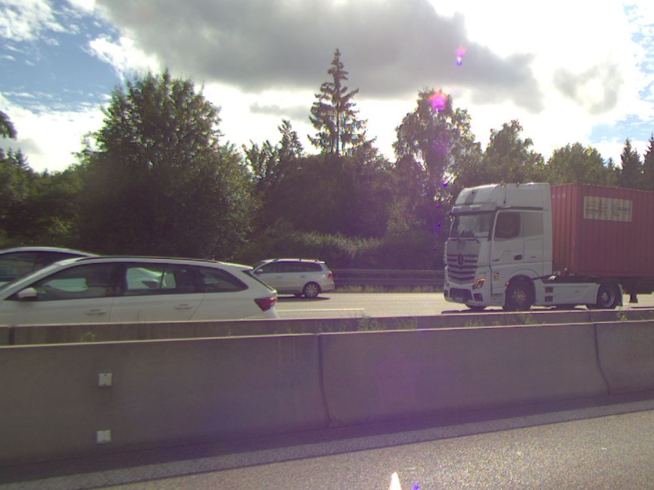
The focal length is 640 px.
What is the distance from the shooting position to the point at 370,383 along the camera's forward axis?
6140 mm

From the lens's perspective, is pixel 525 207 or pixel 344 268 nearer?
pixel 525 207

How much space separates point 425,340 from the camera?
6.45 metres

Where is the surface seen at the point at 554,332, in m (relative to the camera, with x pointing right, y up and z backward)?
(2.61, -0.97, -7.03)

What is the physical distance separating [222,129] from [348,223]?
13.7 m

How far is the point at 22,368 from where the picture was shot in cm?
516

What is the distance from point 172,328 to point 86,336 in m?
0.76

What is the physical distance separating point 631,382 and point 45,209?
44.8 m

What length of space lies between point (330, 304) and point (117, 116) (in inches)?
1114

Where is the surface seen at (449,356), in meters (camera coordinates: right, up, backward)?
(1.27, -1.11, -6.52)

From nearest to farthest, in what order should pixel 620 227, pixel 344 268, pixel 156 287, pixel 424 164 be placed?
pixel 156 287
pixel 620 227
pixel 344 268
pixel 424 164

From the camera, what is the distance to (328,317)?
287 inches

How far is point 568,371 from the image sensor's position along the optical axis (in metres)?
7.01

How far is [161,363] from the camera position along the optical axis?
18.1 ft

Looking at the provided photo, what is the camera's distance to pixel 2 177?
45623mm

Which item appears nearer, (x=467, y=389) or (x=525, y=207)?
(x=467, y=389)

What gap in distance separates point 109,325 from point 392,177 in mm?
52958

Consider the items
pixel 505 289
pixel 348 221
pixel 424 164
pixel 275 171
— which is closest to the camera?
pixel 505 289

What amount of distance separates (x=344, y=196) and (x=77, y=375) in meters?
43.3

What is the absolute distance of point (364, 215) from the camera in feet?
162

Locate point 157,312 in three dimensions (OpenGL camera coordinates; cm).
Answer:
(-200, -79, -815)

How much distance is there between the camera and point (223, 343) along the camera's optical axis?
5.72m

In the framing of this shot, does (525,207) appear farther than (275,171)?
No
